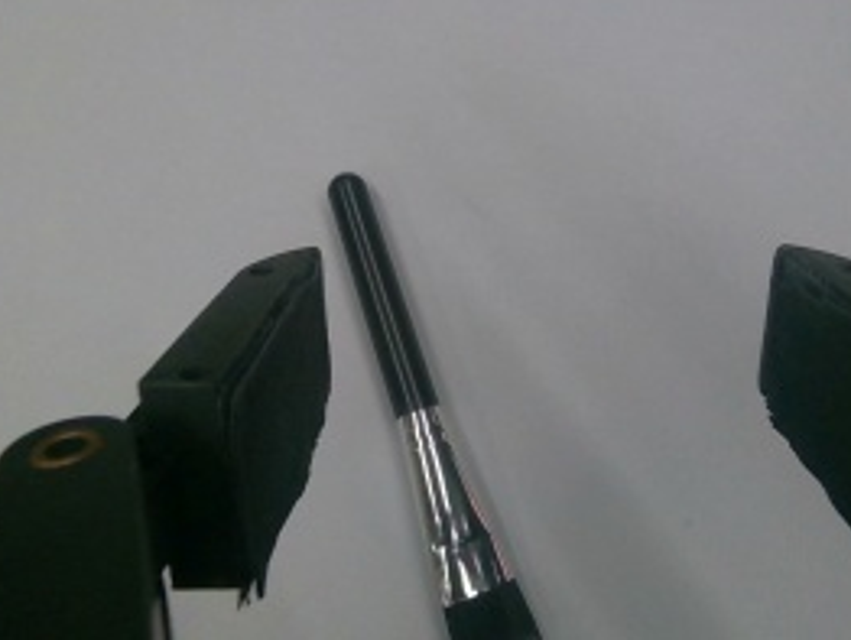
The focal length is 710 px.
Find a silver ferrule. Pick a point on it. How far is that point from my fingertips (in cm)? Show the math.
Where the fingertips would meet: at (538, 304), depth ≈ 11.2 cm
Silver ferrule: at (472, 570), depth ≈ 17.0 cm
Ahead = object depth − fingertip depth = 17.0 − 11.2 = 5.8 cm
Right of the fingertips ≈ -1.1 cm
Down from the fingertips ≈ 6.8 cm
Total distance = √(ahead² + right² + down²) = √(5.8² + (-1.1)² + 6.8²) = 9.0 cm
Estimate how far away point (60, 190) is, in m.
0.210
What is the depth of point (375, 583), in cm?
16.9
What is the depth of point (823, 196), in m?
0.214
